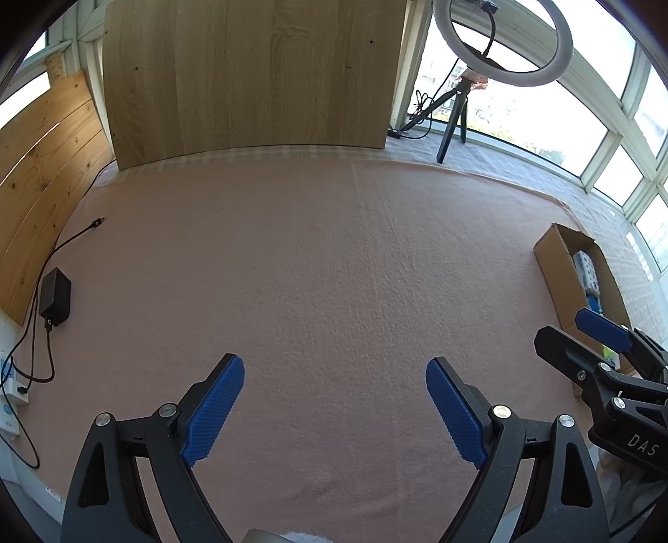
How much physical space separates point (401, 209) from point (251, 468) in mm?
347

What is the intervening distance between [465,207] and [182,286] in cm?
41.2

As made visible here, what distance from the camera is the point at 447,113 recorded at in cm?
49.9

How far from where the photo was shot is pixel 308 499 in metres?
0.154

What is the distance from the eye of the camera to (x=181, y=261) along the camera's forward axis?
10.19 inches

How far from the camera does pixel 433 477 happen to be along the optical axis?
168mm

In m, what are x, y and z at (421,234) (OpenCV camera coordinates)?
(0.111, -0.065, 0.315)

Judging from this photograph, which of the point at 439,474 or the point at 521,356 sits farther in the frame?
the point at 521,356

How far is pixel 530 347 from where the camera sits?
9.58 inches

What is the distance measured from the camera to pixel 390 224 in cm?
32.0

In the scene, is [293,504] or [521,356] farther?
[521,356]

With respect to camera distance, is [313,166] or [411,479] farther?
[313,166]

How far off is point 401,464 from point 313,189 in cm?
34.3

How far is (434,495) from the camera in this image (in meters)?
0.158

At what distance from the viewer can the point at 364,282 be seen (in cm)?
26.8

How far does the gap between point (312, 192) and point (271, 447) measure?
0.307m

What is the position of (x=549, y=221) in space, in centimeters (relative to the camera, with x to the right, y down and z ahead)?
(46.1, -13.8, 40.0)

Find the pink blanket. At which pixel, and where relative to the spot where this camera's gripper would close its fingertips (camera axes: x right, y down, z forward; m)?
(334, 259), offset (-0.001, -0.063, 0.149)
